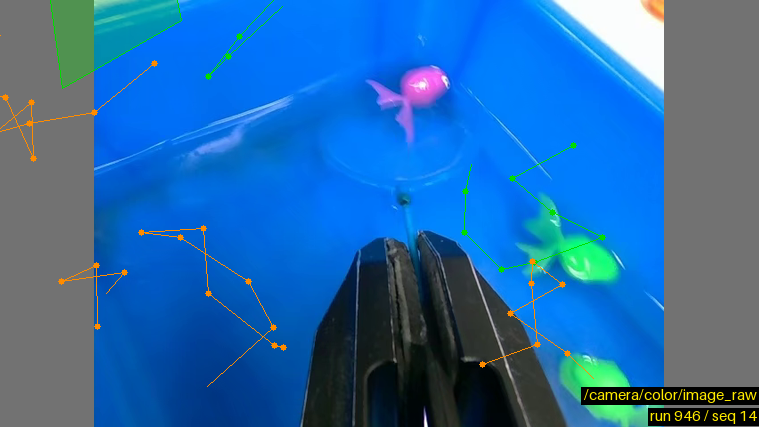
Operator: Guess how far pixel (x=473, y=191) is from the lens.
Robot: 15.1 cm.
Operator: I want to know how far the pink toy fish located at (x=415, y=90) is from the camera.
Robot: 15.7 cm.
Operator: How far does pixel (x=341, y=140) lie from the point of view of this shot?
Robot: 15.6 cm.
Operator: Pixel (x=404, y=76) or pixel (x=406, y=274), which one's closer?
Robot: Pixel (x=406, y=274).
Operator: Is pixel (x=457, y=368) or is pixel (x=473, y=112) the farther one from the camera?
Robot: Pixel (x=473, y=112).
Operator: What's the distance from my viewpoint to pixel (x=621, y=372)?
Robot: 11.5 cm.
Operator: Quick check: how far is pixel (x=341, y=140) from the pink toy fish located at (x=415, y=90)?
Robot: 4.0 cm.
